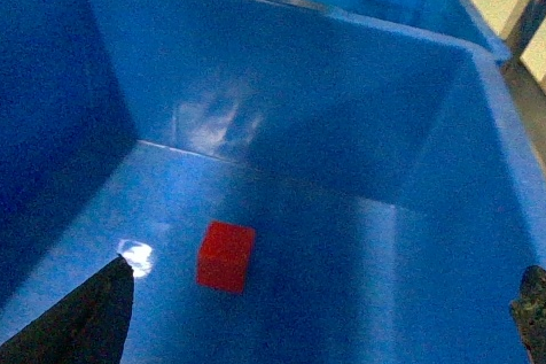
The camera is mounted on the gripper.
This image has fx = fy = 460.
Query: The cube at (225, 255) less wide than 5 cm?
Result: yep
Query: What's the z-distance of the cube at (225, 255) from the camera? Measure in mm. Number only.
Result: 328
